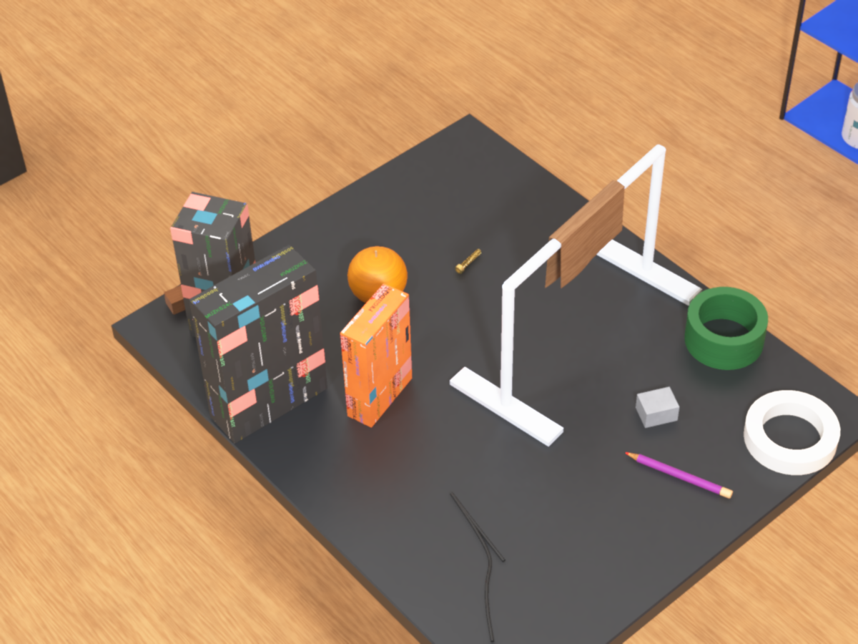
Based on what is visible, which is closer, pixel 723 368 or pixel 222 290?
pixel 222 290

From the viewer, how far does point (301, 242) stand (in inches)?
92.44

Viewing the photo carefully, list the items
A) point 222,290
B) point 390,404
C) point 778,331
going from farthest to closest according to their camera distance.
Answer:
1. point 778,331
2. point 390,404
3. point 222,290

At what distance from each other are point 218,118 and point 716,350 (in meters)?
1.65

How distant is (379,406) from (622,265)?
1.365 ft

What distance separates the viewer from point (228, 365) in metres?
2.01

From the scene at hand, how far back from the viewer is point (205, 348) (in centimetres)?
201.5

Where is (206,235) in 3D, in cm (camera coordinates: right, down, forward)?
(-27.5, -10.8, 207.3)

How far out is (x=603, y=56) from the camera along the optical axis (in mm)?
3627

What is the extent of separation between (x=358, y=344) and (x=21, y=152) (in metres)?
1.59

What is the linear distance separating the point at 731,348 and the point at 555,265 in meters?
0.26

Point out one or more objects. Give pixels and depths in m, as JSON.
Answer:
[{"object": "box", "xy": [260, 342], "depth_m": 2.019}]

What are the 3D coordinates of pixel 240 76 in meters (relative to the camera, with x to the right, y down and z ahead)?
(-0.405, -0.527, 3.605)

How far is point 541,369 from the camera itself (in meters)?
2.18

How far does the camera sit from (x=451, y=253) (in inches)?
91.66

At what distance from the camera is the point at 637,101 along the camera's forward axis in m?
3.53

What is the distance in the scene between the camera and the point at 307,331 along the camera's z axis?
2067 mm

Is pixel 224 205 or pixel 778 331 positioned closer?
pixel 224 205
